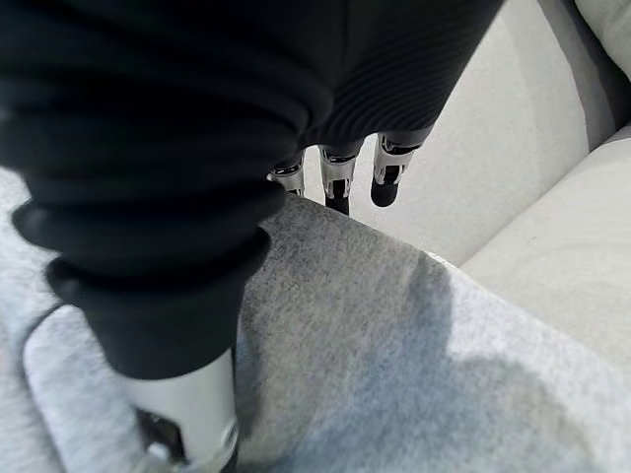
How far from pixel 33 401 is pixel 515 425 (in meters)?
0.151

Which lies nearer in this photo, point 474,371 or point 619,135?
point 474,371

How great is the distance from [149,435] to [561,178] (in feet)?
1.704

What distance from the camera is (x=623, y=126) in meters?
0.427

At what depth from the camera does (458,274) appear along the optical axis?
0.367 ft

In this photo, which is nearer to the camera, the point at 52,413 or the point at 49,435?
the point at 52,413

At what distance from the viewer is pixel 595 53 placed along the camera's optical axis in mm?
394

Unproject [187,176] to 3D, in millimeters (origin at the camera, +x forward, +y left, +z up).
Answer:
(54, 20, 13)

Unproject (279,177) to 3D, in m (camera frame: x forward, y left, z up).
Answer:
(0.125, 0.008, 0.030)

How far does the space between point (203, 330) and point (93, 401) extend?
0.058 m

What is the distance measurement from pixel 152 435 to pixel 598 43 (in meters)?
0.620

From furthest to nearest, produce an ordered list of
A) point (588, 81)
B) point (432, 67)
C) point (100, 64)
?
point (588, 81) → point (432, 67) → point (100, 64)

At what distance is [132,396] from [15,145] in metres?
0.055

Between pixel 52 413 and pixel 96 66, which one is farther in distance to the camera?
pixel 52 413

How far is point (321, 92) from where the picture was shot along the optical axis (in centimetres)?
6.6

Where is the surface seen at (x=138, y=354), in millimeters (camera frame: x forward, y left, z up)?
(64, 33, -21)

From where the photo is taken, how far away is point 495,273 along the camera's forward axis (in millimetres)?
324

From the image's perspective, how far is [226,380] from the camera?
79 mm

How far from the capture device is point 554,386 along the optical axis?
90 millimetres

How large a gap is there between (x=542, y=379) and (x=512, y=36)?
41.8 centimetres

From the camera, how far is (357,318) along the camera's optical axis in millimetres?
109

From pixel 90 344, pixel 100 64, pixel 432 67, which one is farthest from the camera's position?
pixel 90 344

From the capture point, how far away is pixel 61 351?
85mm
